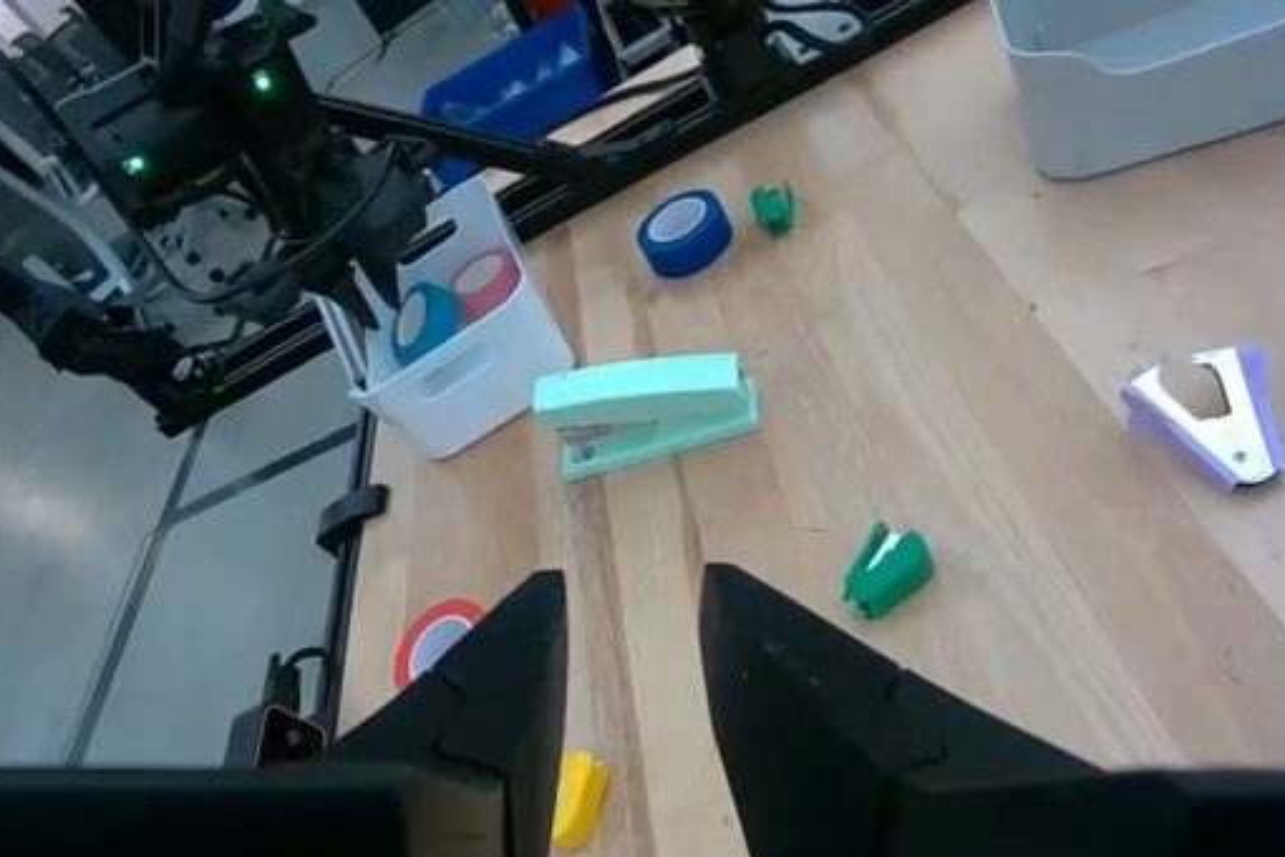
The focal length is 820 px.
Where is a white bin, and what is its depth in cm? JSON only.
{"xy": [459, 379], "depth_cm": 51.4}
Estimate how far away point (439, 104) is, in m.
2.530
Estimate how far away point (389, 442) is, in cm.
61.8
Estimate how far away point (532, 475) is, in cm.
51.1
